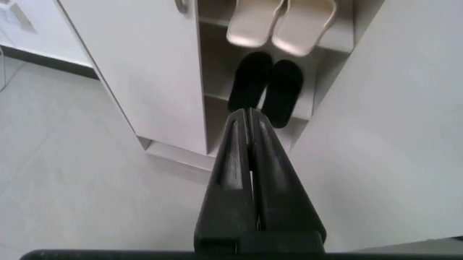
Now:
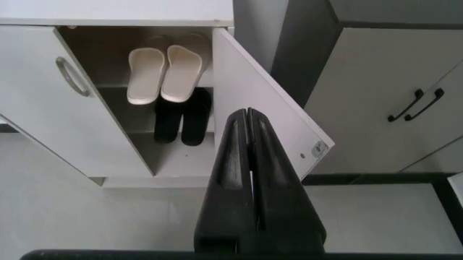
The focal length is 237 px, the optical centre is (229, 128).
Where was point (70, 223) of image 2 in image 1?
[107, 180]
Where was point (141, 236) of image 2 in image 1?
[176, 216]
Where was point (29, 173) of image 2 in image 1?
[81, 119]
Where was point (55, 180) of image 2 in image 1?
[103, 132]
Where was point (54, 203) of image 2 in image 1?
[97, 155]
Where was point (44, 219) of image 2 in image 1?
[84, 168]
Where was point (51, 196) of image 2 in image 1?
[95, 147]
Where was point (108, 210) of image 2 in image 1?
[148, 178]
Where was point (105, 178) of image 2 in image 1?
[153, 142]
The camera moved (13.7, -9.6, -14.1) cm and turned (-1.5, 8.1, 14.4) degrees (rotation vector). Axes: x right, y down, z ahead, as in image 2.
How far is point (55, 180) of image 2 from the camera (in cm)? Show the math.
In image 1: (103, 132)
Lens distortion: small
With the camera's turn undone = (103, 132) rotated by (1.5, -8.1, -14.4) degrees = (62, 164)
Shift in y = 164 - 180 = -16 px
Pixels from centre = 164 - 128 = 36 px
Depth = (focal length × move down - pixels from centre × move ahead) / shift = (237 × (-9.6) - 36 × (-14.1)) / (-16) = (-2275.2 - (-507.6)) / (-16) = -1767.6 / (-16) = 110.5 cm
